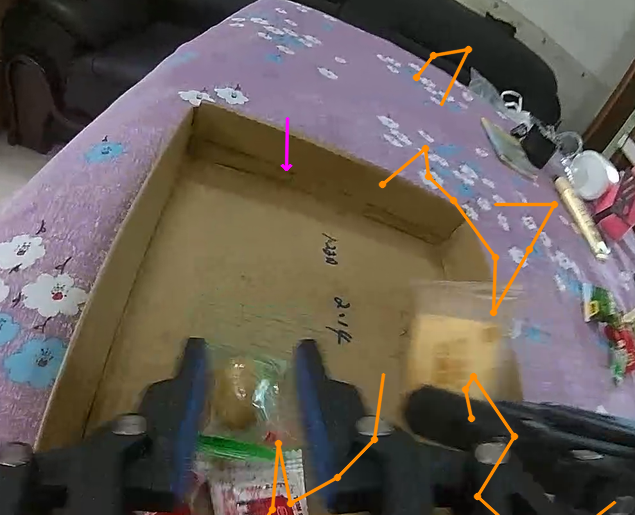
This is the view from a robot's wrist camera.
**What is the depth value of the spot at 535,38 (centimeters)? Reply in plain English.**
About 138.7 cm from the camera.

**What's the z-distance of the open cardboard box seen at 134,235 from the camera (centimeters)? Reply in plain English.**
The camera is 15.2 cm from the open cardboard box seen at 134,235.

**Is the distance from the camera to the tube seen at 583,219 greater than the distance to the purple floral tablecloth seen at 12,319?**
Yes

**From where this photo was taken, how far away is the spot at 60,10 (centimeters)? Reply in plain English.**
Around 74.8 cm.

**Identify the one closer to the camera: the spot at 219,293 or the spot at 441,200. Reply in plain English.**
Should be the spot at 219,293.

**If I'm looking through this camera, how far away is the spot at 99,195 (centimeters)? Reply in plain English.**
17.8 cm from the camera.

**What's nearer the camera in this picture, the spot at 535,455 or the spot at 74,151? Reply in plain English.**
Closer: the spot at 535,455

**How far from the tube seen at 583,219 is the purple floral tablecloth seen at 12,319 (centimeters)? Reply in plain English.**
I get 64.1 cm.

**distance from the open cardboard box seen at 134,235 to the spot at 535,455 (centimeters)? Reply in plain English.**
16.6 cm

